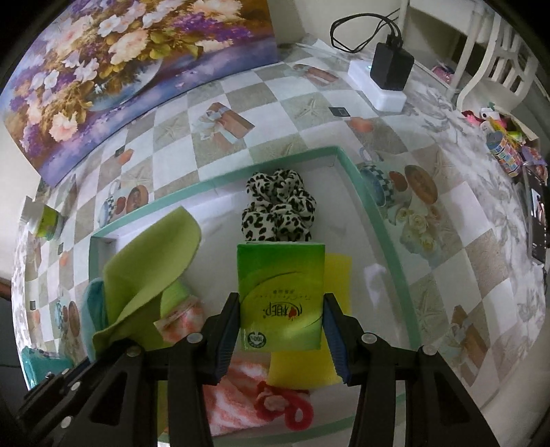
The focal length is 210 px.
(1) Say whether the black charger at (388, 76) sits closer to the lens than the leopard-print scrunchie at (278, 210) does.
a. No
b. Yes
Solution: a
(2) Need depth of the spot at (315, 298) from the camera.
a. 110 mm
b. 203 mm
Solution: a
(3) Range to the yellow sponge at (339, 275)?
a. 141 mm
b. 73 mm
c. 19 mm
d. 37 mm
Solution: a
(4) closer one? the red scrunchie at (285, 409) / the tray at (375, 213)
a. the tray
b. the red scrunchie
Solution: b
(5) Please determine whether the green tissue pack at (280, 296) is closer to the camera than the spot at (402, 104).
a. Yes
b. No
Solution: a
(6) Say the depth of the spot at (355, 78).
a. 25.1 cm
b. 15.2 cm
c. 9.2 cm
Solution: a
